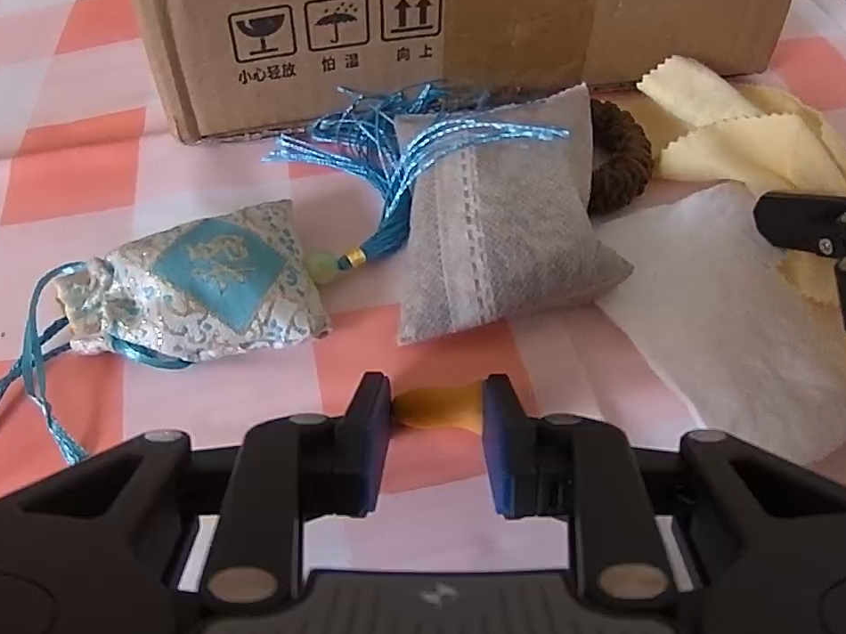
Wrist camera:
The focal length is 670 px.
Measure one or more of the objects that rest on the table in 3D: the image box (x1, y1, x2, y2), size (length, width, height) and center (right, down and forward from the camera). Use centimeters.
1. gray fabric pouch: [398, 85, 632, 344], [7.1, 6.1, 2.9], [2.3, -3.2, 18.9] cm

